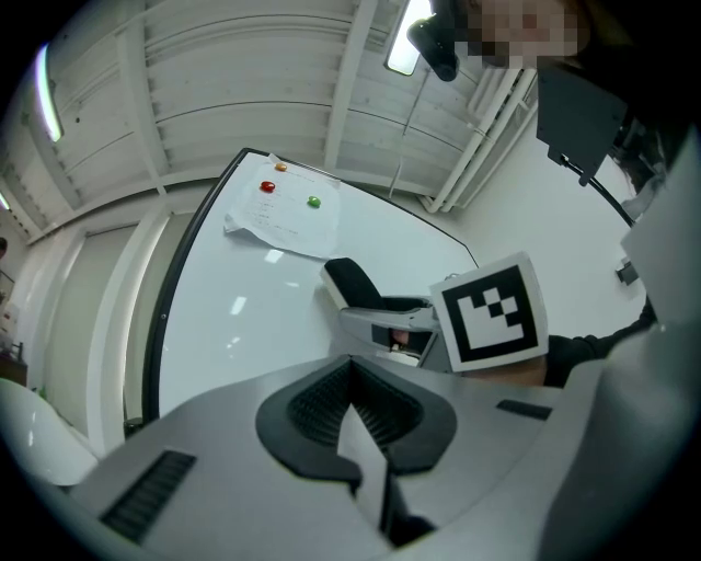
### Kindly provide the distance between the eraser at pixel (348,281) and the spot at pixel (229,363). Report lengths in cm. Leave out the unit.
17.2

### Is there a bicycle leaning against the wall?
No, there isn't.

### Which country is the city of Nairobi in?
Kenya

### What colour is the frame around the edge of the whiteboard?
Black

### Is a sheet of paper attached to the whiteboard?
Yes, a sheet of paper is attached near the top of the whiteboard.

